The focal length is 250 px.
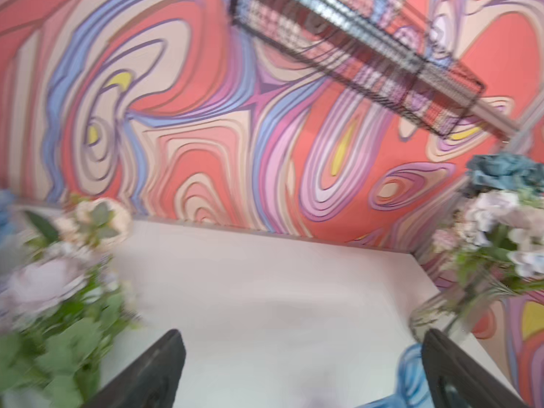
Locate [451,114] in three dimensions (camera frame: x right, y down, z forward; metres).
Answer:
(0.453, -0.213, 0.567)

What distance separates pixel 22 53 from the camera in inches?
15.77

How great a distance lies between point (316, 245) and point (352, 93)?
1.188 ft

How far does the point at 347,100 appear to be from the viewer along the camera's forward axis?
51.4 centimetres

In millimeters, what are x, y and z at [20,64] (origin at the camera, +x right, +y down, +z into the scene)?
(-359, -188, 407)

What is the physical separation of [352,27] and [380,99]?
175 mm

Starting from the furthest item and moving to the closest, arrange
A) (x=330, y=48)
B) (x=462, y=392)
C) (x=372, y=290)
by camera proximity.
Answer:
(x=372, y=290), (x=330, y=48), (x=462, y=392)

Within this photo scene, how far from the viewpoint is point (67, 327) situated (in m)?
0.265

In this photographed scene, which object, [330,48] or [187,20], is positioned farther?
[330,48]

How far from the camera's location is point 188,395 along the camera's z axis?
1.073 ft

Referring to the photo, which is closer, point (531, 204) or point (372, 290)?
point (531, 204)

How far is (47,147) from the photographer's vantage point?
47.1 centimetres

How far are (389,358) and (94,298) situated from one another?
1.610ft

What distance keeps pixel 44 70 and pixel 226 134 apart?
0.890 feet

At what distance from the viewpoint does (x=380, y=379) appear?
0.417 meters

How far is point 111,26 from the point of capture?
1.305ft

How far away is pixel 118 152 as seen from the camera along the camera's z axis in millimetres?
494

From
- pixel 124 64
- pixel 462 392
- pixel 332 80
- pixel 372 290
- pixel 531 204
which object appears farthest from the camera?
pixel 372 290

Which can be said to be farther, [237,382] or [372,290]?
[372,290]

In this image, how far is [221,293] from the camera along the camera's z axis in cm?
45.6

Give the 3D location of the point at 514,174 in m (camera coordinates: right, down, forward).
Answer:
(0.431, -0.050, 0.384)

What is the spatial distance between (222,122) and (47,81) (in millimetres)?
256

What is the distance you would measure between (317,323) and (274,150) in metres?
0.346
